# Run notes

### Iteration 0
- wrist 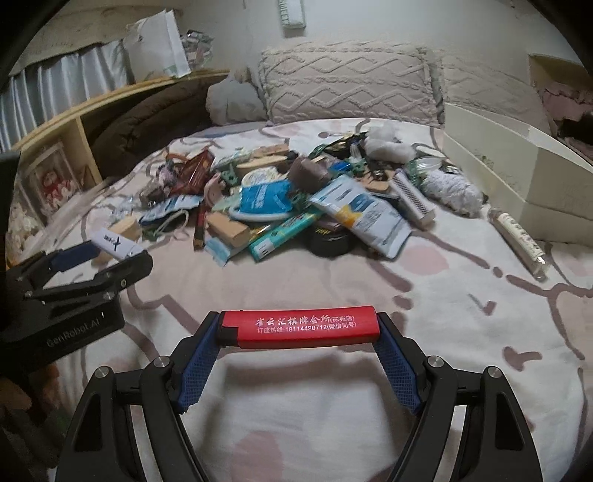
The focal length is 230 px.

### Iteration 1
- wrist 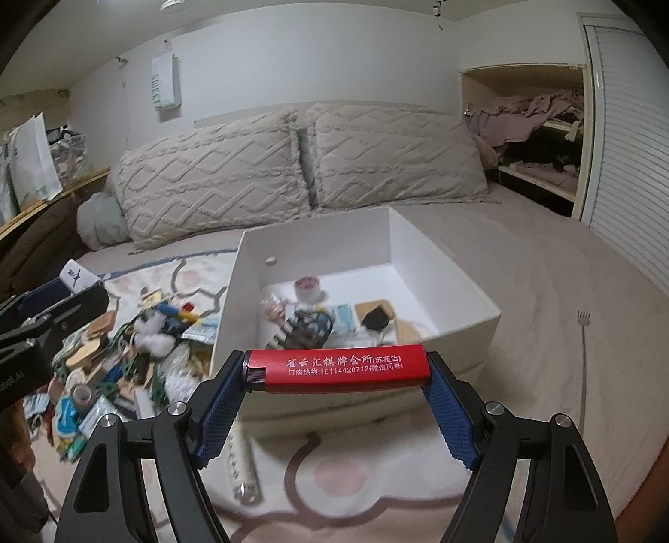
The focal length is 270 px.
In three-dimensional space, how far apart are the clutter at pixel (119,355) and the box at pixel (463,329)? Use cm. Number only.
47.1

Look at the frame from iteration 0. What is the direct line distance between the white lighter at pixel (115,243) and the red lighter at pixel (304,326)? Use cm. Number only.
16.3

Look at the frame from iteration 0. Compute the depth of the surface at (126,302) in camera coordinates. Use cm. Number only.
17.2

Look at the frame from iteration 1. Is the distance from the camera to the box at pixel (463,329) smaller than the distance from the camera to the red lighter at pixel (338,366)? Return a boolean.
false

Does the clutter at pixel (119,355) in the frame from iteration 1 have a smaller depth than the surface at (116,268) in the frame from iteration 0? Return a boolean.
false

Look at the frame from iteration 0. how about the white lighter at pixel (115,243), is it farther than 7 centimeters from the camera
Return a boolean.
true

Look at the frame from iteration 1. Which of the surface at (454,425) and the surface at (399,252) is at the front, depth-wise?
surface at (454,425)

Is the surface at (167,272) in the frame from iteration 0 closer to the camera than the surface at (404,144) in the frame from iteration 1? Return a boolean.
true

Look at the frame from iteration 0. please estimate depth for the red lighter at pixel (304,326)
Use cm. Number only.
9.6

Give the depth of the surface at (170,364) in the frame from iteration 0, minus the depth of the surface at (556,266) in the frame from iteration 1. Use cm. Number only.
-39.9

